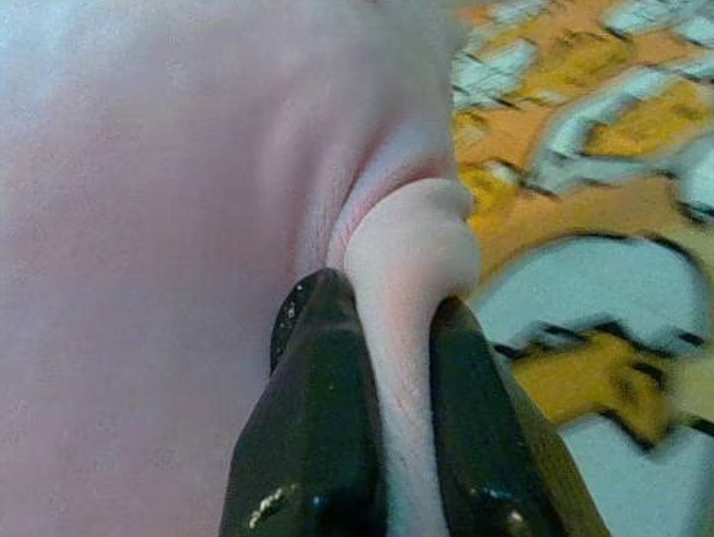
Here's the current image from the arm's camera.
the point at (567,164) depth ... 496 mm
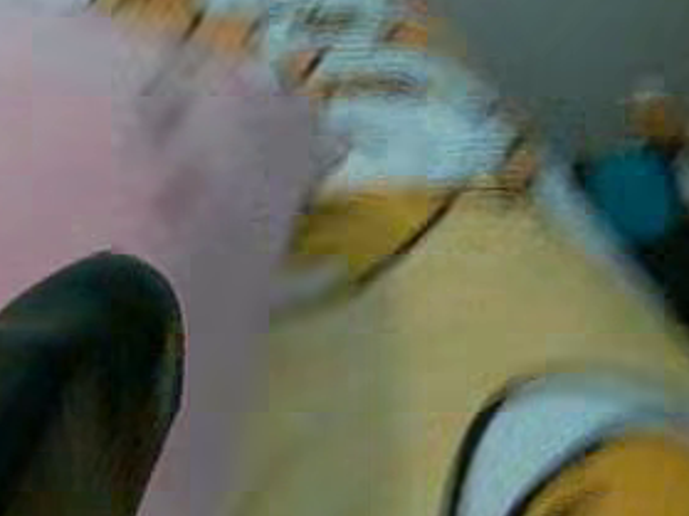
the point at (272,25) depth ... 757 mm
